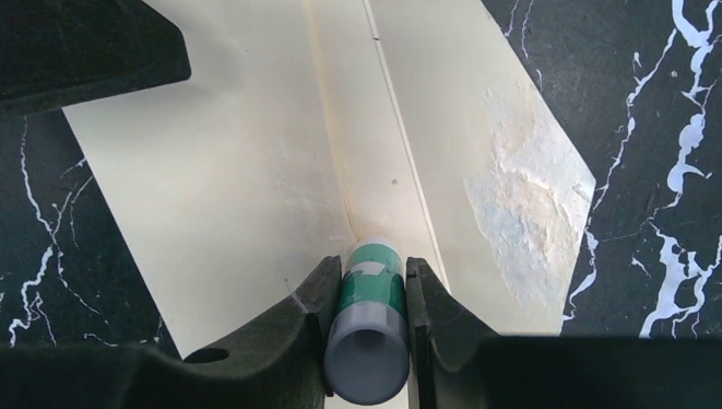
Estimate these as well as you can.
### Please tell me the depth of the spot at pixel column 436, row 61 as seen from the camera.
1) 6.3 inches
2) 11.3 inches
1

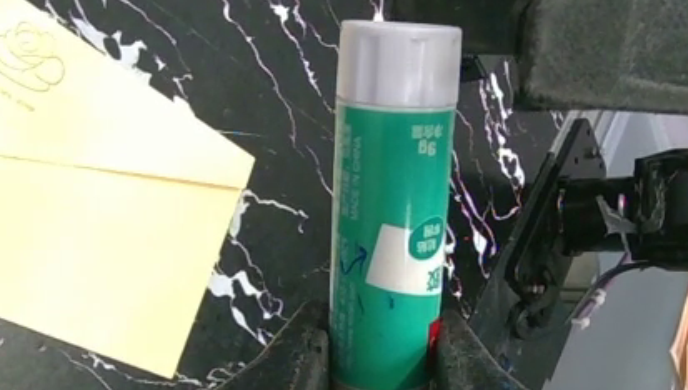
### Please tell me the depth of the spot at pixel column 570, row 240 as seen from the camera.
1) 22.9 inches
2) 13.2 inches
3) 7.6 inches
1

